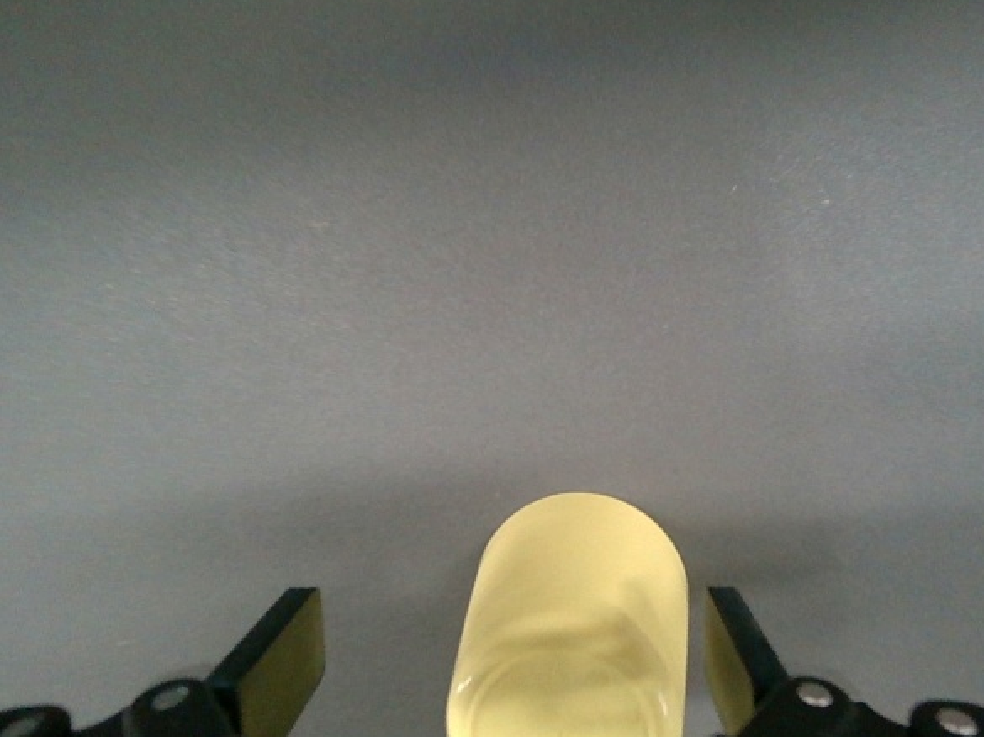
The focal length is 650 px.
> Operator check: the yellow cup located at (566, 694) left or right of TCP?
Right
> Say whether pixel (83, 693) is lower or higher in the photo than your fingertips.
Lower
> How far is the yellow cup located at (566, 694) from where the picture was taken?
Roughly 6.0 inches
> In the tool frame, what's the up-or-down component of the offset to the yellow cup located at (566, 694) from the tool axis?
Down: 0.5 inches
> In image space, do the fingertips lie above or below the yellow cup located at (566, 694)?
Above
